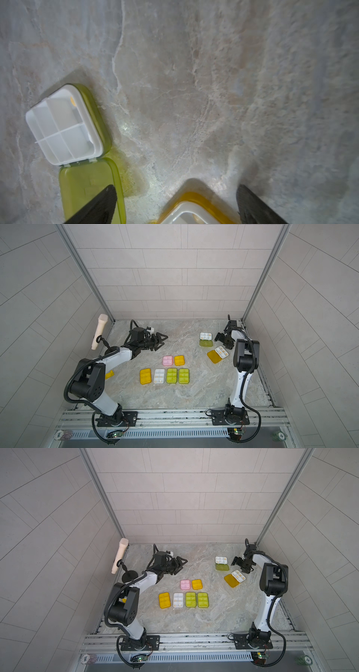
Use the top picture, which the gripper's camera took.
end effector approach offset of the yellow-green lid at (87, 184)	4.1 centimetres
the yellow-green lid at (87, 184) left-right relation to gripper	left
